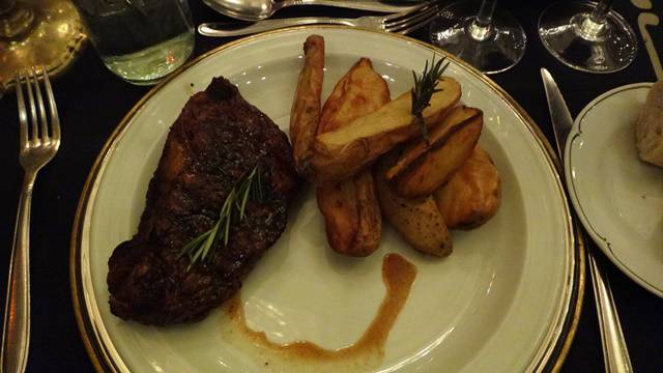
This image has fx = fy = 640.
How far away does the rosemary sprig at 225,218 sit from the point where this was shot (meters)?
I'd say 0.352 meters.
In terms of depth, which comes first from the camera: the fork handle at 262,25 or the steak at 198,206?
The steak is closer.
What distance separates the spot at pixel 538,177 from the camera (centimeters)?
The camera is 41.0 centimeters from the spot at pixel 538,177.
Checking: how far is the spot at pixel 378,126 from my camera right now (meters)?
It's about 0.359 meters away.
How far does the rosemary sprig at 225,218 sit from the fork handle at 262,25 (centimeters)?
Looks like 21.1 centimeters.
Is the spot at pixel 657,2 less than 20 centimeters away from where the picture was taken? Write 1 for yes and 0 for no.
0
